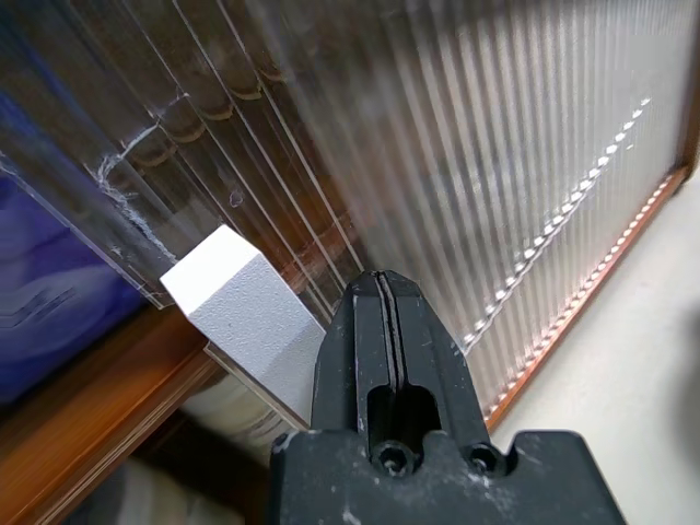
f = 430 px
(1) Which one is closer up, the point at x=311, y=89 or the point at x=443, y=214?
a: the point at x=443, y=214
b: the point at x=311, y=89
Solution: b
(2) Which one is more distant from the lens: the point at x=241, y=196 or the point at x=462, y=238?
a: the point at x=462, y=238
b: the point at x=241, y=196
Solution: a
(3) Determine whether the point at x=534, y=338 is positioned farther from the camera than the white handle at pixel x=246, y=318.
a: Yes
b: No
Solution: a
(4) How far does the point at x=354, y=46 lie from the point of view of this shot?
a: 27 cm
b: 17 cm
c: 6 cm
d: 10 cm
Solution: d
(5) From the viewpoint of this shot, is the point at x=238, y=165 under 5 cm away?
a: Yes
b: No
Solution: b
